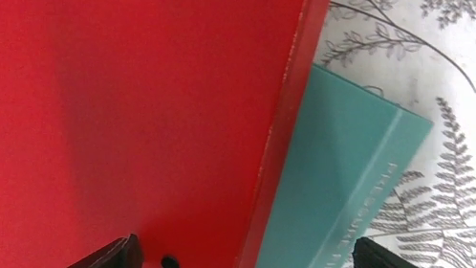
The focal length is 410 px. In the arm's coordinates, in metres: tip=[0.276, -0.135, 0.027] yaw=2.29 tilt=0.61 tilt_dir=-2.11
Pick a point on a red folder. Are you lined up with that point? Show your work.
Red folder: pixel (73, 87)
Spot straight below the gripper: (245, 241)
Gap right in the picture: about -0.059 m
Gap up in the picture: about 0.054 m
Picture right, in the arm's axes = (cos(yaw), sin(yaw)) = (cos(2.29), sin(2.29)) = (-0.659, 0.752)
Picture up, in the arm's axes = (-sin(yaw), cos(yaw)) = (-0.752, -0.659)
Move = gap right * picture right + gap up * picture up = -0.059 * (-0.659, 0.752) + 0.054 * (-0.752, -0.659) = (-0.002, -0.080) m
Target = tip + move = (0.276, -0.135) + (-0.002, -0.080) = (0.274, -0.215) m
Length of the move = sqrt((-0.002)^2 + (-0.080)^2) = 0.080 m
Lined up (within 0.02 m)? 0.080 >= 0.02, so no
